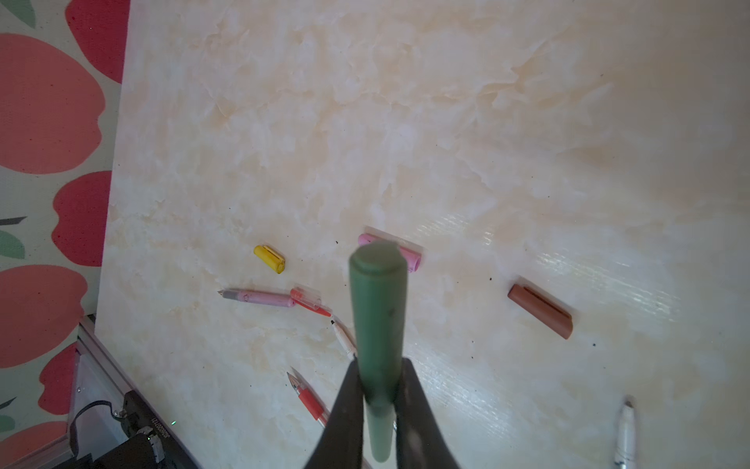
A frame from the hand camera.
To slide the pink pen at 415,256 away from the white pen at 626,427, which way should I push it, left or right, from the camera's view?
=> left
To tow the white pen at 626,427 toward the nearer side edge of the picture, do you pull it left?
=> no
